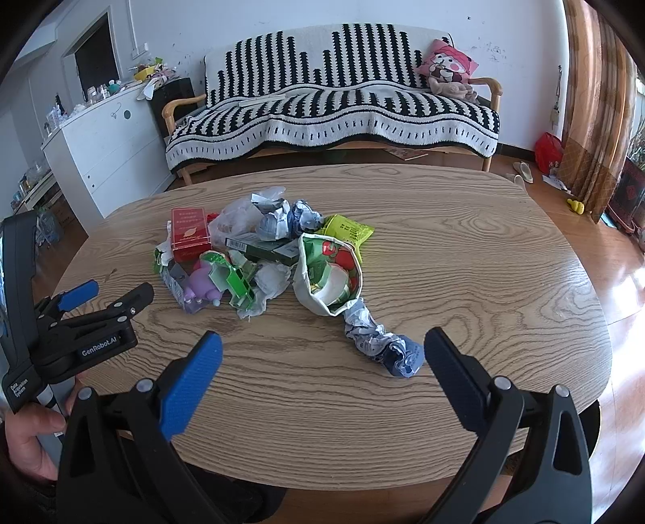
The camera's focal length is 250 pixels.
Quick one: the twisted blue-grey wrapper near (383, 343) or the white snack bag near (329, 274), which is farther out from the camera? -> the white snack bag
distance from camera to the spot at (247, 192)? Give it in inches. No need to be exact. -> 19 in
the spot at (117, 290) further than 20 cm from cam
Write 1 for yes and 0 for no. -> 1
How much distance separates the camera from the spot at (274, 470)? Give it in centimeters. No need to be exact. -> 16 cm
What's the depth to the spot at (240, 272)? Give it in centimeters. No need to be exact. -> 26 cm
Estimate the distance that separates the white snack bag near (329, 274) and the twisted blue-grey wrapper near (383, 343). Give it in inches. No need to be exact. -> 4 in
